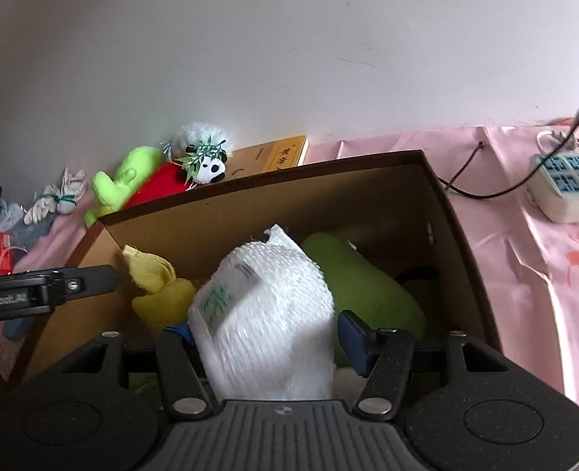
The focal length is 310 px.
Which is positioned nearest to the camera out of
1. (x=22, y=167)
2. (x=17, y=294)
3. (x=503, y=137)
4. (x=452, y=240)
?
(x=17, y=294)

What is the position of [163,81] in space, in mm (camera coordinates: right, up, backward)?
(-221, 272, -478)

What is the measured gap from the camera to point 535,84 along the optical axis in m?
0.34

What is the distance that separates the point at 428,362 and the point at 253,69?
0.48 meters

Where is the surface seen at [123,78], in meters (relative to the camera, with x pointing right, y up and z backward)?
(-0.309, 0.295, -0.479)

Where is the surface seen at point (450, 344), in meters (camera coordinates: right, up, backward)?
(0.046, -0.031, -0.079)

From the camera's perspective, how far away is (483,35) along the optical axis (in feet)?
1.06

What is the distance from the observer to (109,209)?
47.5cm

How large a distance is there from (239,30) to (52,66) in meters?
0.44

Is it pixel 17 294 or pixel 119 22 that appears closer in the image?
pixel 17 294

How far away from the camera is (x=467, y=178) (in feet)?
1.13

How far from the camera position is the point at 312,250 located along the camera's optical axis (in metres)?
0.25

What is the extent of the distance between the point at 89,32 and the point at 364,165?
571 mm

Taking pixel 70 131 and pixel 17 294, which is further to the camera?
pixel 70 131

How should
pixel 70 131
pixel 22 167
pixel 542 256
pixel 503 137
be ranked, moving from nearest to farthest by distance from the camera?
pixel 542 256 → pixel 503 137 → pixel 70 131 → pixel 22 167

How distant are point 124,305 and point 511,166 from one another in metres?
0.50

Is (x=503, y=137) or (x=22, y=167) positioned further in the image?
(x=22, y=167)

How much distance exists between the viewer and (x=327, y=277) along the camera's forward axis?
220 millimetres

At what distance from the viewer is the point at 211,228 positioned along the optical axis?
286 millimetres

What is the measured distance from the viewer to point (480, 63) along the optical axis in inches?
13.99

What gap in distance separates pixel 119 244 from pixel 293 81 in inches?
13.45

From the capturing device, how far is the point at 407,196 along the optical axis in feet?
0.81

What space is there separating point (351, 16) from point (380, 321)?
0.40 m
